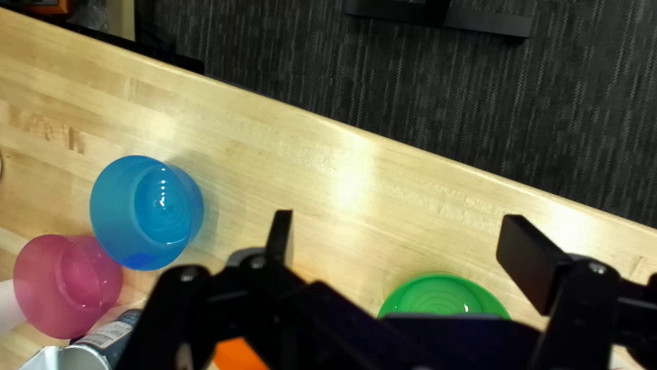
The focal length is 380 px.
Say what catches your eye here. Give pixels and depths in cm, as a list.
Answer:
- blue bowl [148,205]: 43.5 cm
- green bowl [444,297]: 37.3 cm
- pink bowl [67,288]: 45.8 cm

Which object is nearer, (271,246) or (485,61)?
(271,246)

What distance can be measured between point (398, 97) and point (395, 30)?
0.653ft

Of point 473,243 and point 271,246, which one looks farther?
point 473,243

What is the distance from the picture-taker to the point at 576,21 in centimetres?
102.0

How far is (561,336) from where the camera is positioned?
0.259ft

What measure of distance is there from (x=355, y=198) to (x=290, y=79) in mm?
925

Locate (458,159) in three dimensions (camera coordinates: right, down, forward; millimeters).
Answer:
(388, -77, 1129)

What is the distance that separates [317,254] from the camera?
39.9 cm

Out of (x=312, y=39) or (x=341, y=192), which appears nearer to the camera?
(x=341, y=192)

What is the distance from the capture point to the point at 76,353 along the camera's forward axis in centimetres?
38.2

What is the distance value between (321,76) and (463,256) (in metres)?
0.941

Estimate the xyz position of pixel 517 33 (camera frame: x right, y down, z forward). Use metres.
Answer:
(0.516, -0.414, 1.030)

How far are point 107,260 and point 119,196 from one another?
8.4 centimetres

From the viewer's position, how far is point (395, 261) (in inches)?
15.04

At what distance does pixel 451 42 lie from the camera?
43.30 inches

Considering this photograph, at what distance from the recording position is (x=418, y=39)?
111.9 cm

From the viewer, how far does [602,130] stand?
103.3 centimetres
